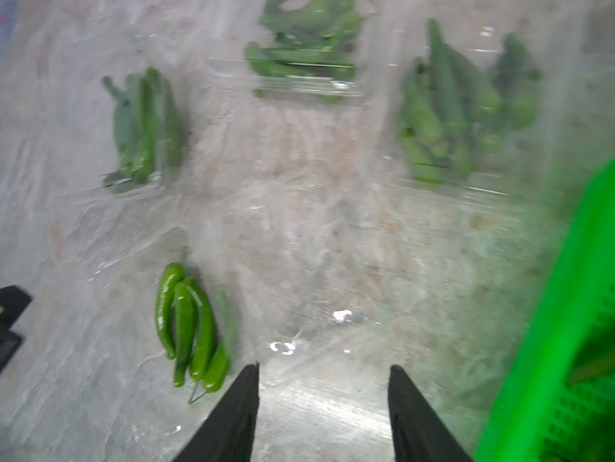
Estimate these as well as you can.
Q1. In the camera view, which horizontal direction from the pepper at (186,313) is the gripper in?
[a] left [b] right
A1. b

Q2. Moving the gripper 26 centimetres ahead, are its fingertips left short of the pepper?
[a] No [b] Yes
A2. a

